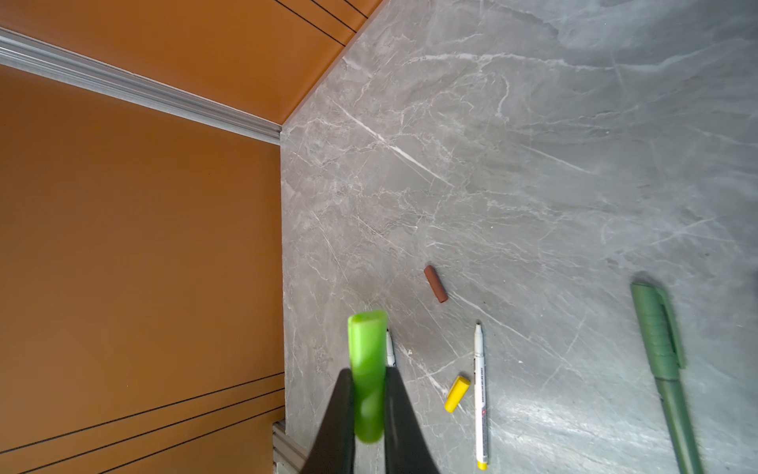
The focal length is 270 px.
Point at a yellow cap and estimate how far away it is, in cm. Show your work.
Pixel: (462, 384)
Edges: (446, 410), (465, 378)
Size in pixels = √((465 - 446)² + (410 - 378)²) = 37 px
True size ≈ 4.2 cm
Distance = focal length · true size / size in pixels = 270 · 4.2 / 37 = 30.6 cm
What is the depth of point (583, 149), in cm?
22.4
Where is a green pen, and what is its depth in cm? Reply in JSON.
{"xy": [661, 339], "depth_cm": 17.6}
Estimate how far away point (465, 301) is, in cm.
29.4
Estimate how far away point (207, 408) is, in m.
0.57
